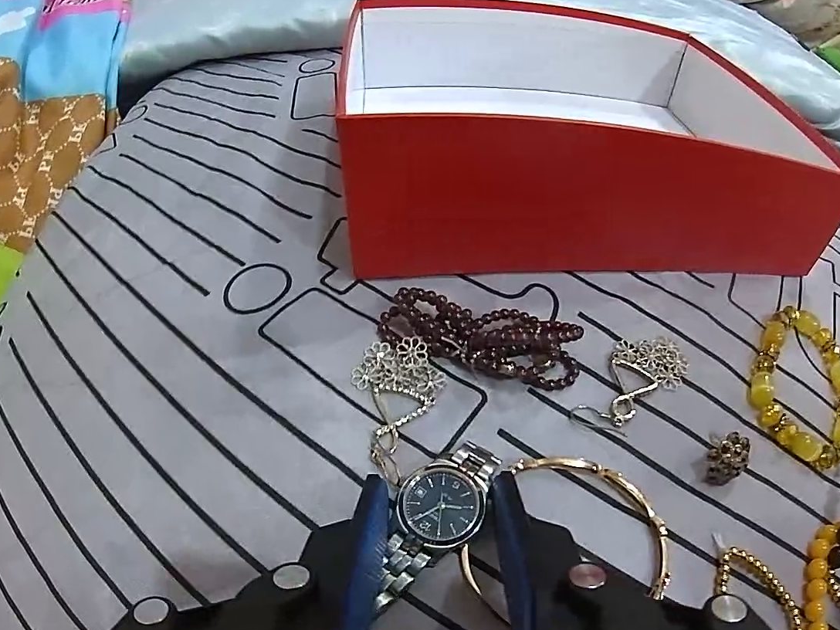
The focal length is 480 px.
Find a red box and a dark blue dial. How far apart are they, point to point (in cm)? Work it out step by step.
Red box: pixel (507, 135), depth ≈ 12.6 cm
Dark blue dial: pixel (438, 504), depth ≈ 12.2 cm
Gap in the image plane ≈ 10.5 cm
Depth gap = 12.6 - 12.2 = 0.4 cm
Distance = √(gap in the image plane² + depth gap²) = √(10.5² + 0.4²) = 10.5 cm
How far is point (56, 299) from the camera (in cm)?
15.8
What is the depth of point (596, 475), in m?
0.135
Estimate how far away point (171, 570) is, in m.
0.109
